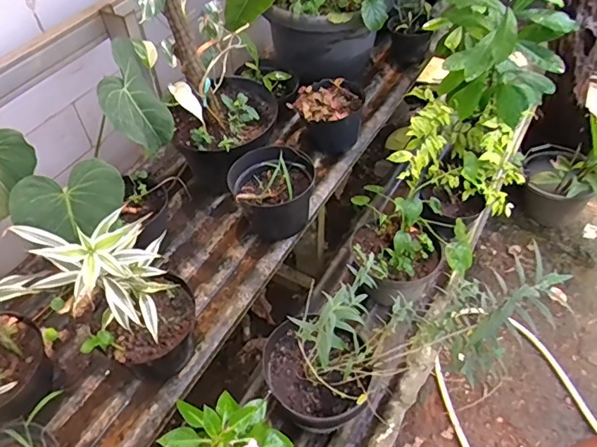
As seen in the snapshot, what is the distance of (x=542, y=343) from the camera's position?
1.825 metres

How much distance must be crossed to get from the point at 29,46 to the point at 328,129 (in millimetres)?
720

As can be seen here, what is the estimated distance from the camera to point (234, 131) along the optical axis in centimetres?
111.8

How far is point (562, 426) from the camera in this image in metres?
1.647

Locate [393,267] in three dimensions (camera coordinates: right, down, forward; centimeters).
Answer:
(23.7, 10.9, 125.2)

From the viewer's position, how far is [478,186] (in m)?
1.403

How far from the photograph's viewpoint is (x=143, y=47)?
3.426 feet

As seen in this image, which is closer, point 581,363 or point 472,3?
point 472,3

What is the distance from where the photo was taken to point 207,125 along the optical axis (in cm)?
112.3

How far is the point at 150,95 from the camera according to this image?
0.878 m

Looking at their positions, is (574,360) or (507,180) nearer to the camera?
(507,180)

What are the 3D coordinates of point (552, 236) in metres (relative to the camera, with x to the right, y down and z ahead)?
(1.075, 0.050, 2.125)

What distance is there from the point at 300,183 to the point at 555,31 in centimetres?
75.9

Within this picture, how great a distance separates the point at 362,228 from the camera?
1344mm

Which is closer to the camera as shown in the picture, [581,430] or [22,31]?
[22,31]

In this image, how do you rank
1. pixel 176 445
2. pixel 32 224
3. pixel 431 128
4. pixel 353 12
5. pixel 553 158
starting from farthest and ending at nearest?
pixel 553 158 > pixel 431 128 > pixel 353 12 > pixel 176 445 > pixel 32 224

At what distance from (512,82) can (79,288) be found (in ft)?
4.121

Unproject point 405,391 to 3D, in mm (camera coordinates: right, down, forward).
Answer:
(253, 397, 1199)

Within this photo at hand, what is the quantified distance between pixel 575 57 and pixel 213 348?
1.925 meters

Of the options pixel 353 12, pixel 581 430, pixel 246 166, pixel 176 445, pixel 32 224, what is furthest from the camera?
pixel 581 430

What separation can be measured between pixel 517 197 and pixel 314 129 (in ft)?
3.888

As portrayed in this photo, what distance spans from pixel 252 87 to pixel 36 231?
669mm

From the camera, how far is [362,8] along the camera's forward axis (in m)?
1.162
